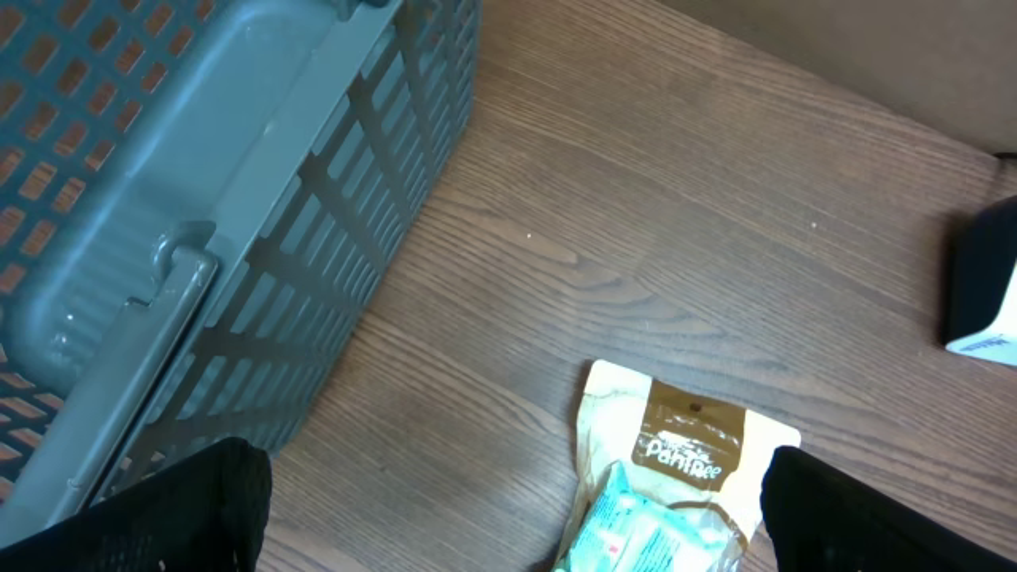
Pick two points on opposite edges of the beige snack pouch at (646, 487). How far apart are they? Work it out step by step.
Real size ≈ 12.8 cm
Edges: (577, 464), (756, 524)
Size in the image = √((756 − 577)² + (524 − 464)²) = 189 px
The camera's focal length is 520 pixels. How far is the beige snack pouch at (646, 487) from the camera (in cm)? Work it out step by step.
Depth = focal length × real size ÷ size in the image = 520 × 12.8 ÷ 189 = 35.2 cm
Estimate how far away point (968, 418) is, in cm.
39.8
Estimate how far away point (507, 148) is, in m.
0.443
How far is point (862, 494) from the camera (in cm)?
7.3
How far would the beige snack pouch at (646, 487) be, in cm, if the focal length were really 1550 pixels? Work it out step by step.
Depth = focal length × real size ÷ size in the image = 1550 × 12.8 ÷ 189 = 105.0 cm
